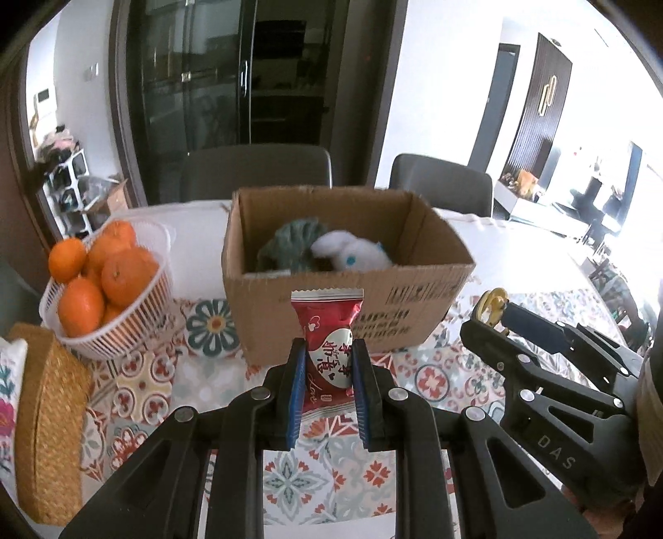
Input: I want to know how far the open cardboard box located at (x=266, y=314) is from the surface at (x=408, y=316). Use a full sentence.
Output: Between the open cardboard box located at (x=266, y=314) and the surface at (x=408, y=316), the distance is 14.4 centimetres.
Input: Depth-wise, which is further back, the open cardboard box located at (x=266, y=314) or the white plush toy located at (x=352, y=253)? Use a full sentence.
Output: Between the white plush toy located at (x=352, y=253) and the open cardboard box located at (x=266, y=314), the one that lies farther from the camera is the white plush toy.
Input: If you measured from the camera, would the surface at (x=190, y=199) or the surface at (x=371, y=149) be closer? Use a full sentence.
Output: Looking at the surface at (x=190, y=199) and the surface at (x=371, y=149), what sits nearer the lens is the surface at (x=190, y=199).
